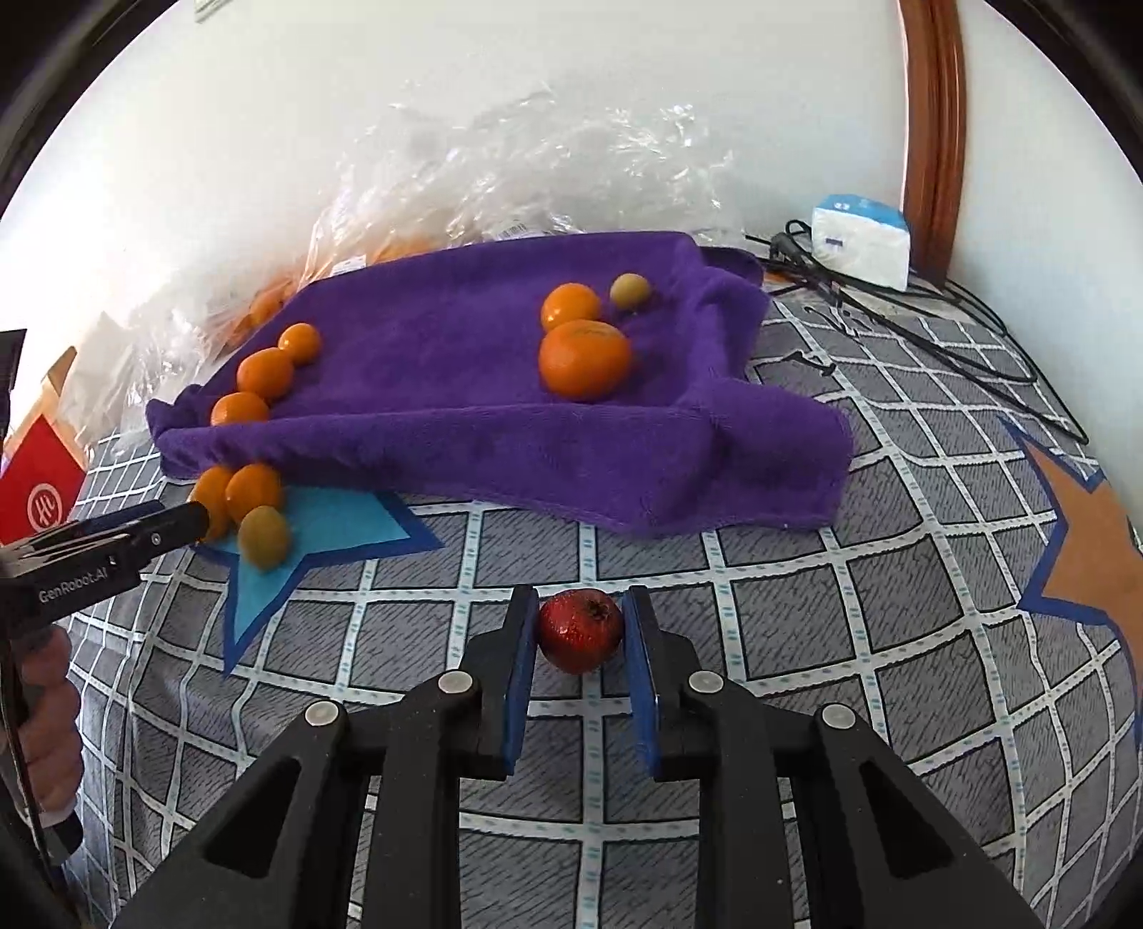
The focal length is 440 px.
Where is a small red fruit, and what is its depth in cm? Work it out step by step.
Position in the image: (581, 624)
Edges: (560, 593), (599, 665)
Span in the image = sqrt((599 - 560)^2 + (665 - 593)^2) = 82 px
True span ≈ 2.1 cm
Distance = focal length * true span / span in the image = 440 * 2.1 / 82 = 11.3 cm
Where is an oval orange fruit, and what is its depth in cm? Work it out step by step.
Position in the image: (585, 356)
Edges: (538, 360), (633, 360)
Span in the image = 633 - 538 = 95 px
True span ≈ 4.2 cm
Distance = focal length * true span / span in the image = 440 * 4.2 / 95 = 19.5 cm
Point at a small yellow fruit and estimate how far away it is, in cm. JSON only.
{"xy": [263, 534], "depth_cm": 15.1}
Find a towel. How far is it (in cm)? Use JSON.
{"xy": [422, 391], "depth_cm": 22.2}
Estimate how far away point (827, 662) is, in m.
0.111
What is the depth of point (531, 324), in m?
0.256
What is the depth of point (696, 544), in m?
0.147
